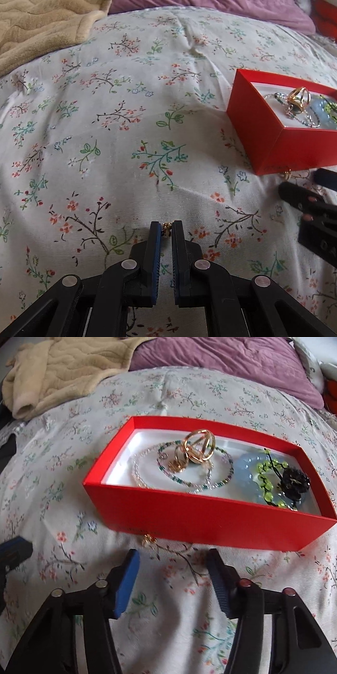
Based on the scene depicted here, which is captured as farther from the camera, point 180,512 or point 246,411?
point 246,411

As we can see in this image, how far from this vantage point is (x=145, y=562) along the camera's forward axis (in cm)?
11.5

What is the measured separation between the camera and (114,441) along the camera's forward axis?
113mm

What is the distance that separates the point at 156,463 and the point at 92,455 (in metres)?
0.107

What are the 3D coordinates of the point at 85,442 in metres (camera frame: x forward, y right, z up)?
(0.203, -0.125, 0.096)

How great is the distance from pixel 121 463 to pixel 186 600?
0.115 m

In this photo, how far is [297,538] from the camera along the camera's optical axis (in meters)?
0.092

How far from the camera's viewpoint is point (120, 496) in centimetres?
9.0

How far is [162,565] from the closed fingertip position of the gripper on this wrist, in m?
0.018

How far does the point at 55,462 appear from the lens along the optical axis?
184mm

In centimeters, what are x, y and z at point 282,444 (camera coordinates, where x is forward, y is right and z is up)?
(12.3, 11.4, 6.3)

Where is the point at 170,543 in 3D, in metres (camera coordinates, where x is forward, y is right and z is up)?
(0.122, 0.002, -0.030)

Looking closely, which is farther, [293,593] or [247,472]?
[247,472]

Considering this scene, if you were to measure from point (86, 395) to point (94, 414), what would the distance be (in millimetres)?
124

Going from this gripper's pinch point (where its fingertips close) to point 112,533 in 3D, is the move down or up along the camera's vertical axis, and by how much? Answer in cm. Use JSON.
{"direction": "up", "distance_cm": 1.9}

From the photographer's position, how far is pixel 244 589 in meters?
0.066

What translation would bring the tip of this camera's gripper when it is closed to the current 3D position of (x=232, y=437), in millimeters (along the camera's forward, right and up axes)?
(7, 55, 108)

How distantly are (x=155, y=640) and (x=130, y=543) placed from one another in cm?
7.9

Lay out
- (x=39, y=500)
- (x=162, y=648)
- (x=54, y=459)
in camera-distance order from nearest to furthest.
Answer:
1. (x=162, y=648)
2. (x=39, y=500)
3. (x=54, y=459)

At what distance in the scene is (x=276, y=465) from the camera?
0.114m

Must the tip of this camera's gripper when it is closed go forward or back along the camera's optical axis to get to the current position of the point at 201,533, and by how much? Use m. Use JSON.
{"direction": "back", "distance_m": 0.020}

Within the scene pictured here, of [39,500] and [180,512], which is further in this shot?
[39,500]

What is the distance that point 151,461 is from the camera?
12.5cm

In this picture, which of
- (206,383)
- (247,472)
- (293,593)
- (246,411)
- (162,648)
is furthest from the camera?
(206,383)

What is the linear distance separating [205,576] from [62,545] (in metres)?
0.125

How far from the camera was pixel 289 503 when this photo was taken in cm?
9.2

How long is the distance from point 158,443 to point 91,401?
0.983 feet
